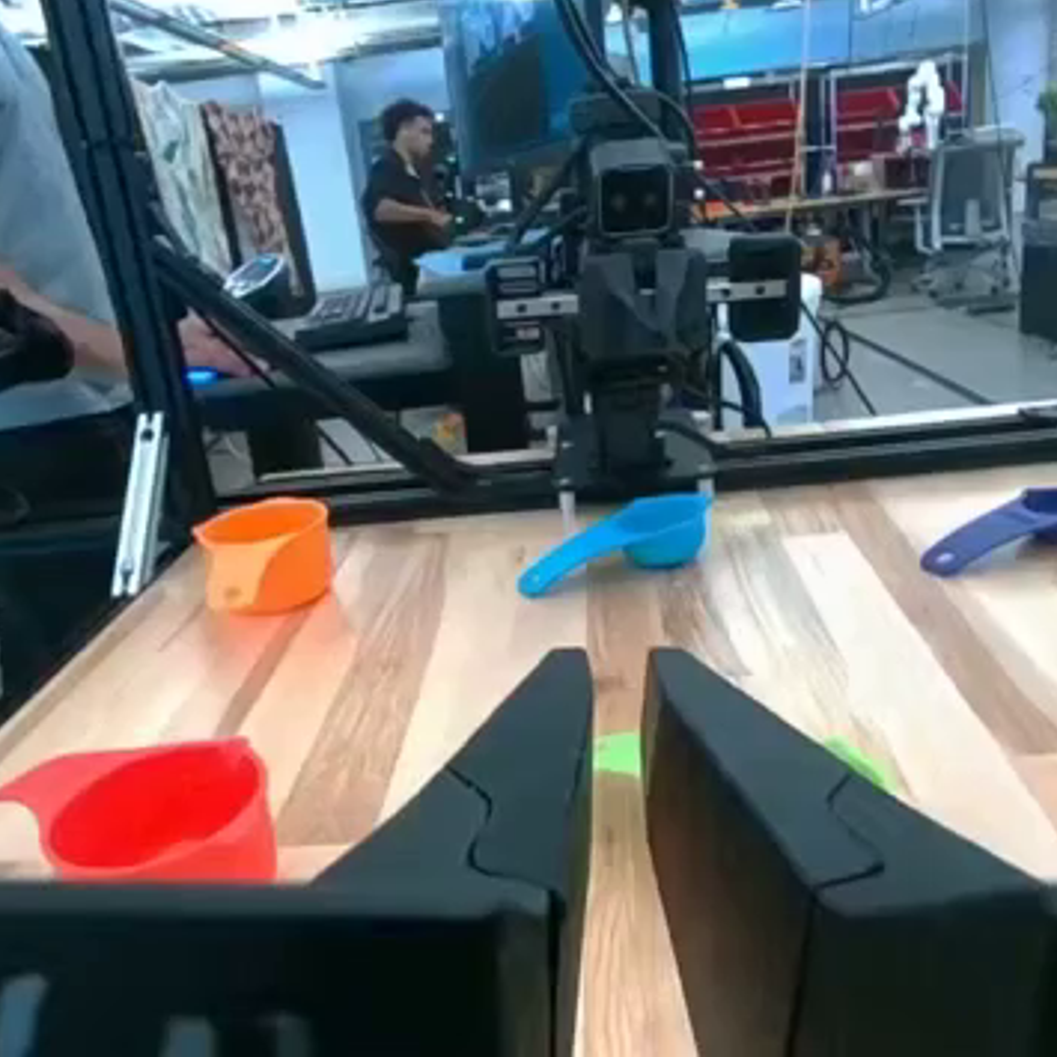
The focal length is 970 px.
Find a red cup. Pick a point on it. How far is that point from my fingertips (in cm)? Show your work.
Where the fingertips would meet: at (621, 693), depth ≈ 10.9 cm
Red cup: at (153, 814), depth ≈ 37.5 cm
Forward = object depth − fingertip depth = 37.5 − 10.9 = 26.6 cm
Right of the fingertips ≈ -15.7 cm
Down from the fingertips ≈ 9.3 cm
Straight-line distance = √(forward² + right² + down²) = √(26.6² + (-15.7)² + 9.3²) = 32.3 cm
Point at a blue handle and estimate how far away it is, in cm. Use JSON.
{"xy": [1007, 522], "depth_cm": 58.8}
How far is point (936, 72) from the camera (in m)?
4.691
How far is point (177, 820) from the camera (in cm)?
37.8
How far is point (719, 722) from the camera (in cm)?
8.4
